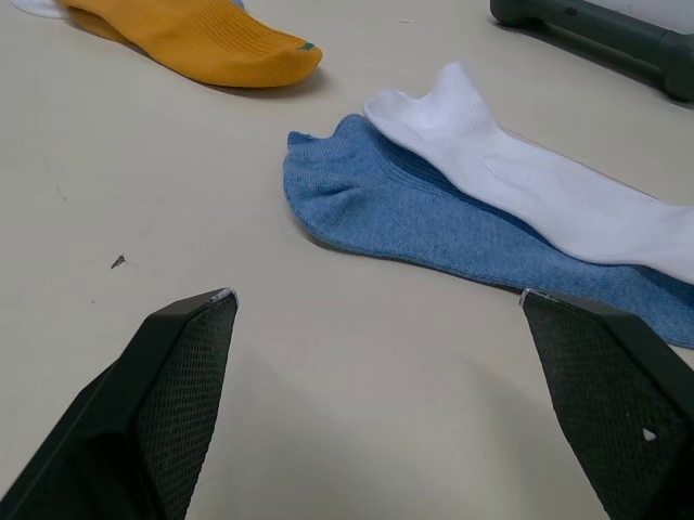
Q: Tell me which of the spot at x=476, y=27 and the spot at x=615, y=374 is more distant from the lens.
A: The spot at x=476, y=27, it's more distant.
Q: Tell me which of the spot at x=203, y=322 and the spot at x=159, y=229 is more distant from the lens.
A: The spot at x=159, y=229, it's more distant.
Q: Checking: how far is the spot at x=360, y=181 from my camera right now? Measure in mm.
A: The camera is 196 mm from the spot at x=360, y=181.
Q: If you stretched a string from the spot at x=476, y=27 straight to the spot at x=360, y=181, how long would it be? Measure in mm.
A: Roughly 345 mm in a straight line.
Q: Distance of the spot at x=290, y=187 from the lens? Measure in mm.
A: Its depth is about 184 mm.
